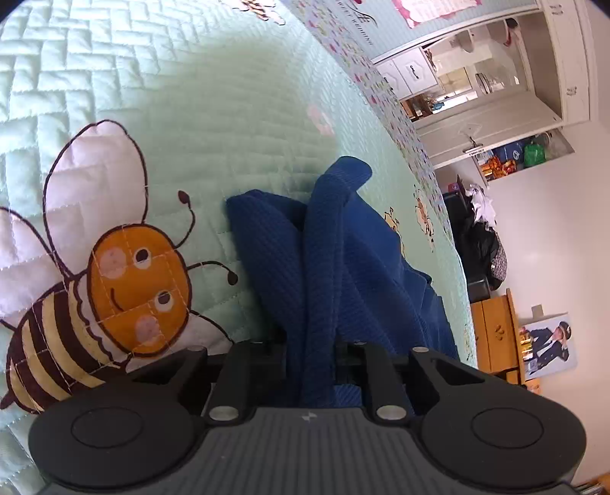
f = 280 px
Depth of the surface at column 117, row 112 from the viewer in inches? Round it. Digits only.

4

How far is the small wooden chest at pixel column 494, row 331 from me, looking through this camera in inches? Round it. Digits only.

50

Please report the distance between the lens and the stitched bee at pixel column 114, row 289. I need it in inches. Round it. Digits only.

3

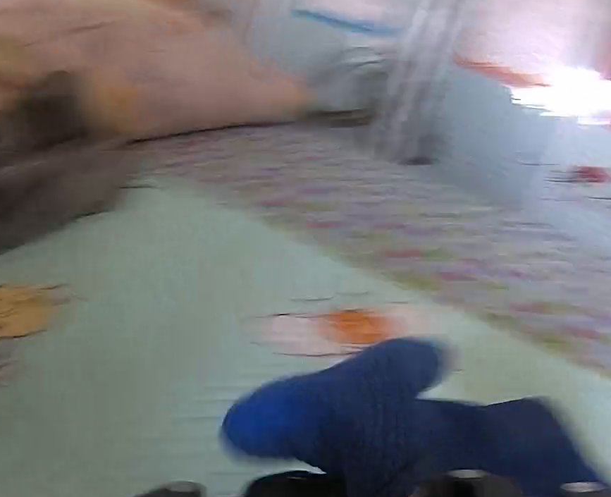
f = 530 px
Depth of the mint green quilted bedspread at pixel column 58, row 404 from the viewer in inches? Round it. Digits only.

12

How far is the surface at column 460, row 39 from me, looking through this camera in inches? Round it. Digits only.

76

Please report the distance between the lens and the surface at column 162, row 41. I need it in inches. Round it. Digits only.

36

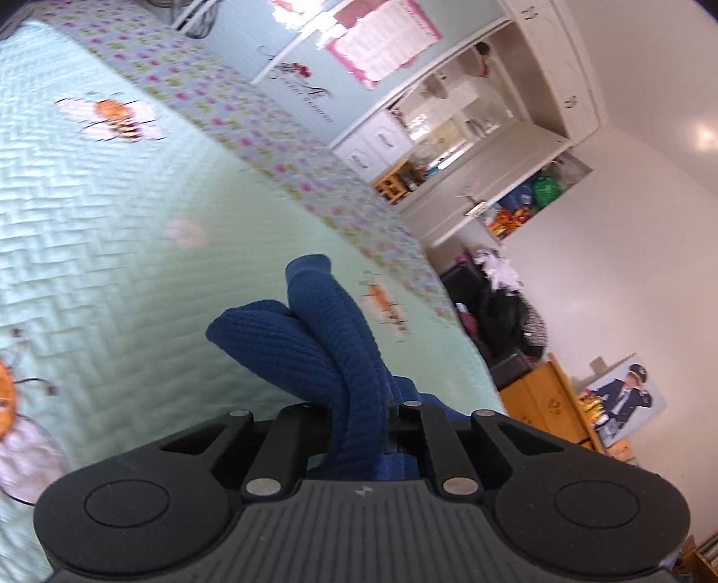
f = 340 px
Depth of the surface at column 436, row 360 from the viewer in inches? Round it. Digits only.

28

How far is the surface at column 351, row 180 from me, looking through this camera in inches? Round it. Digits only.

48

Please report the distance between the lens and the bed at pixel column 112, row 215. I need it in inches. Round it. Digits only.

9

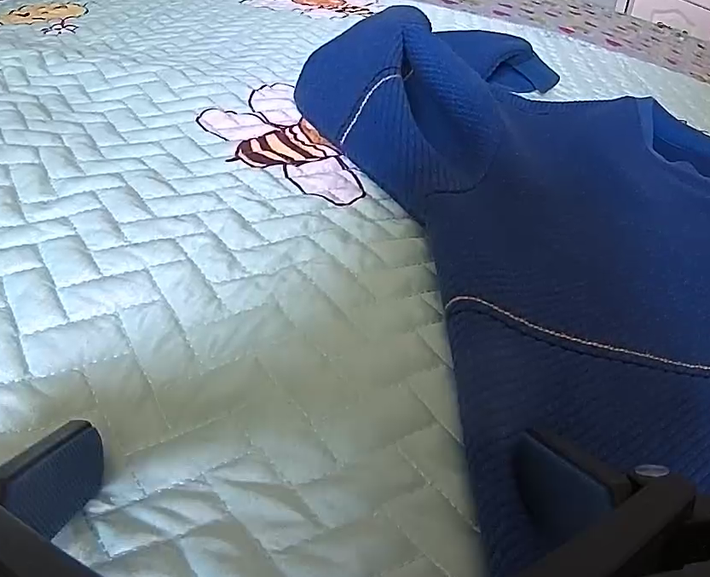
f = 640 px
Depth of the surface at column 363, row 447 from the viewer in inches? Round it. Digits only.

6

How far is the surface at column 679, row 66 from me, looking through this camera in inches? Round it. Digits only.

33

Please report the distance between the lens and the blue knit sweater at pixel column 685, row 274. I need it in inches. Round it. Digits only.

10

